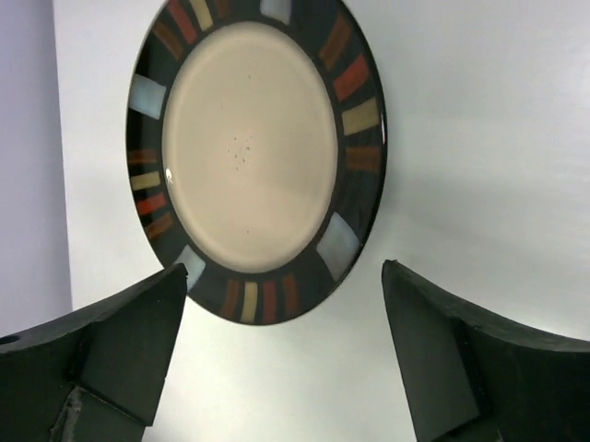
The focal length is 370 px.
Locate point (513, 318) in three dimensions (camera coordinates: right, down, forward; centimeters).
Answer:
(10.4, 4.6, 17.4)

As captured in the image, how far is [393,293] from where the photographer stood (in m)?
0.137

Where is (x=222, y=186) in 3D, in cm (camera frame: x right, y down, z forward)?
(-5.1, -2.6, 25.2)

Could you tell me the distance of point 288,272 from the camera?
0.222m

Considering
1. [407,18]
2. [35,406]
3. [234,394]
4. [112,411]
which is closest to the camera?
[35,406]

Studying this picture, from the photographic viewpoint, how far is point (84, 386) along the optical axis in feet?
0.258

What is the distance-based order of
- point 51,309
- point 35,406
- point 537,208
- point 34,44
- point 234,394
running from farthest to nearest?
point 51,309, point 34,44, point 234,394, point 537,208, point 35,406

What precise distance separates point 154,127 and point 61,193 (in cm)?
26.8

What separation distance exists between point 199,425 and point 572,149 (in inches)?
14.18

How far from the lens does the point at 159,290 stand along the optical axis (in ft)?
0.396

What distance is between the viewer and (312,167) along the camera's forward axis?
205mm

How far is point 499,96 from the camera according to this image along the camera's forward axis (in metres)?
0.167

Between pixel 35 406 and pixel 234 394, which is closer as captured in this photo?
pixel 35 406

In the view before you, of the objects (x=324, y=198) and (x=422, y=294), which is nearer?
(x=422, y=294)

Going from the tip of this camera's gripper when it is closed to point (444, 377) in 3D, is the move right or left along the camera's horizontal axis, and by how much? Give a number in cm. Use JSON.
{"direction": "right", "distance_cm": 4.1}

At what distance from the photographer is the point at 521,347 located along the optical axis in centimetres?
6.1

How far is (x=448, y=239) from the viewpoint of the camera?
0.615 feet

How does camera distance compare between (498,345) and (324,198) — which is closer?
(498,345)

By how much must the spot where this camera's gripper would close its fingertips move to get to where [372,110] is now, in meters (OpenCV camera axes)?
(0.040, -0.072, 0.018)

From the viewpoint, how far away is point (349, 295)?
8.88 inches

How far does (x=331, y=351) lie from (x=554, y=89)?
0.187m

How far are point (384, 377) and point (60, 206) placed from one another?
45.2 centimetres

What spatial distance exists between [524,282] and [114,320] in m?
0.171

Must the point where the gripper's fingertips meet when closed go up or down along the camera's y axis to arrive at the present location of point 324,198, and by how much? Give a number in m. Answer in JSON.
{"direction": "up", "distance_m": 0.033}

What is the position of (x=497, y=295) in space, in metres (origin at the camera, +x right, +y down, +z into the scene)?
(0.098, 0.035, 0.177)

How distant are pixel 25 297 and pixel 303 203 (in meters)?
0.446

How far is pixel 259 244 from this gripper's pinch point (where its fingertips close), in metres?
0.089
